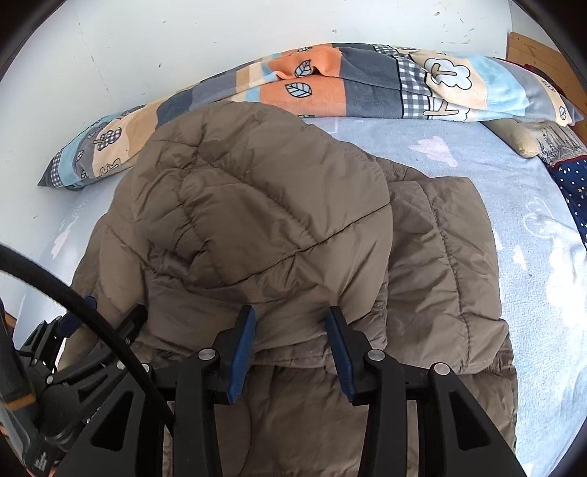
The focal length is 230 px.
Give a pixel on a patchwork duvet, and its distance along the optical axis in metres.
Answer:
[366,88], 0.341 metres

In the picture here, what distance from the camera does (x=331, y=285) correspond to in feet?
0.398

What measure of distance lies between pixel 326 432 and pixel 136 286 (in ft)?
0.593

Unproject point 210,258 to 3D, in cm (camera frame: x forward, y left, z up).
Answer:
(12.9, 4.8, -0.4)

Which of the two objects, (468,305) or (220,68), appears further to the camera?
(220,68)

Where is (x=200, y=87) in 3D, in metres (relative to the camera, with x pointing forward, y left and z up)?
(0.400, 0.214, 0.393)

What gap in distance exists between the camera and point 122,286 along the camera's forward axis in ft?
0.505

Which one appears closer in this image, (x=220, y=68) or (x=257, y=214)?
(x=257, y=214)

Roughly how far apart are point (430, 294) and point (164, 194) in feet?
0.662

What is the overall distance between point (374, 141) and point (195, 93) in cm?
41.8

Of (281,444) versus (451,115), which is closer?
(281,444)

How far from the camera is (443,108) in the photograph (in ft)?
1.036

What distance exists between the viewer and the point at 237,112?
6.48 inches

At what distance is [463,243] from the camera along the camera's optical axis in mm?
136

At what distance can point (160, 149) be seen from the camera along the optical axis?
162mm

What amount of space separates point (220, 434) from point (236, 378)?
0.312ft

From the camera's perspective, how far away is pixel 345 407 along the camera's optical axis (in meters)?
0.112

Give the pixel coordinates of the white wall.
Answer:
(183, 44)

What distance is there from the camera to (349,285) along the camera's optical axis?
4.92 inches
